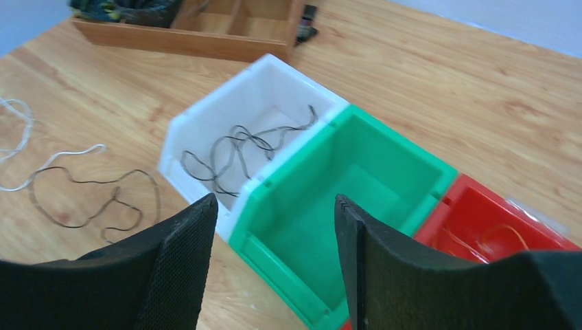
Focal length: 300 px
Distance from the fingertips to the wooden tray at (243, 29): 41.2cm.
The z-distance from the camera to the white bin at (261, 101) is 38.0cm.
Measured left/right from the fingertips, the white bin sits 2.9cm left.
